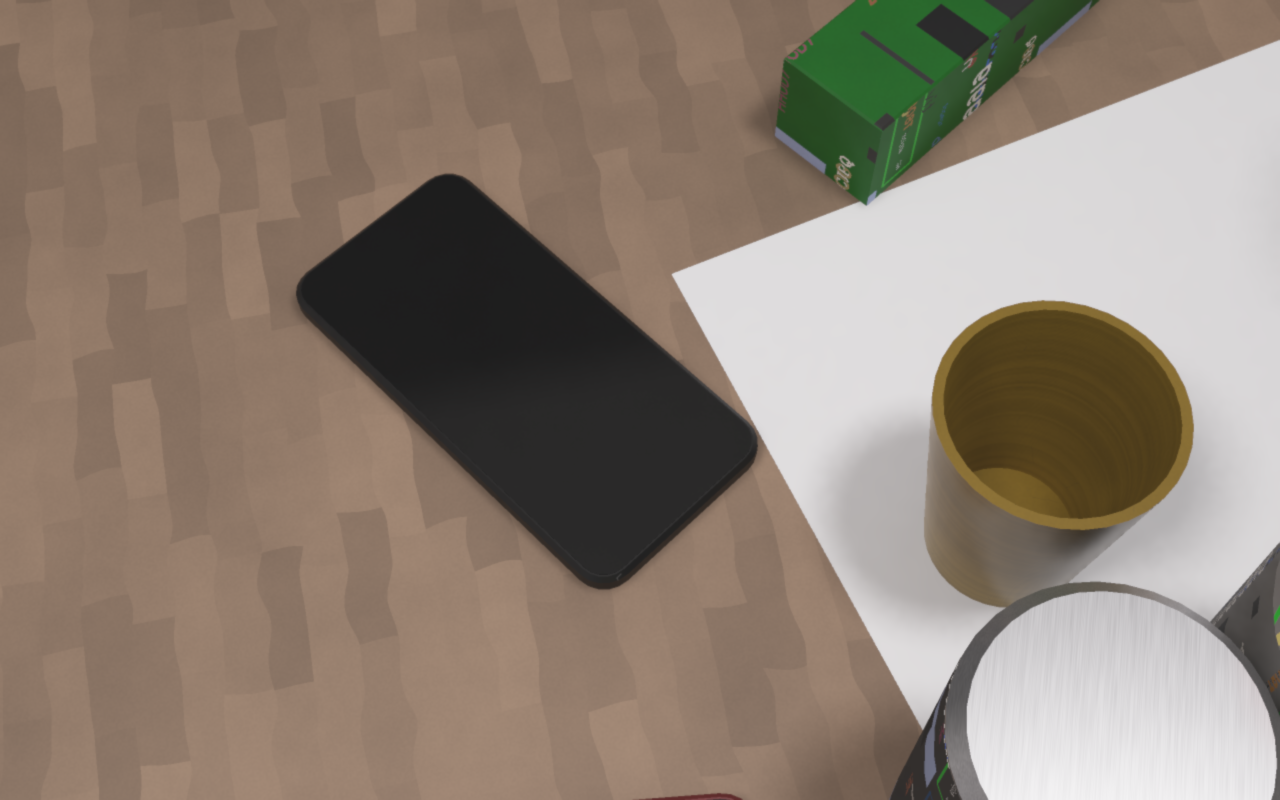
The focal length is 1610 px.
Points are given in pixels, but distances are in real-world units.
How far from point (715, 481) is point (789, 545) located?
30mm

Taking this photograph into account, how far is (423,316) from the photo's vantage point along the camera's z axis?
0.515 m

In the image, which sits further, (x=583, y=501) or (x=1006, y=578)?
(x=583, y=501)

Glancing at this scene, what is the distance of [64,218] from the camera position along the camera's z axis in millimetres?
544

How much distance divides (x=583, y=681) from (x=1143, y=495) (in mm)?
165

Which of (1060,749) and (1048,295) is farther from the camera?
(1048,295)

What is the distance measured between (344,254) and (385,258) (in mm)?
14

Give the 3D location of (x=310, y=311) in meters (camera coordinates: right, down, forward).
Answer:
(-0.106, -0.029, 0.517)

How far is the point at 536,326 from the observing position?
514 millimetres

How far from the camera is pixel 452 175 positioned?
542 millimetres

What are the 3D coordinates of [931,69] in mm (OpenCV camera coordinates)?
(94, -107, 520)

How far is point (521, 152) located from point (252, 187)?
0.093m

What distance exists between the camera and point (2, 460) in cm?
50.0

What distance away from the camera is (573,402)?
0.500 metres

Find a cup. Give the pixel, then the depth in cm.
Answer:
[1047, 446], 47.8 cm

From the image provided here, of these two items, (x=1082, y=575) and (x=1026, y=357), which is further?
(x=1082, y=575)

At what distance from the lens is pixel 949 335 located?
1.709 ft

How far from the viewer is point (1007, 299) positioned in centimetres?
52.7
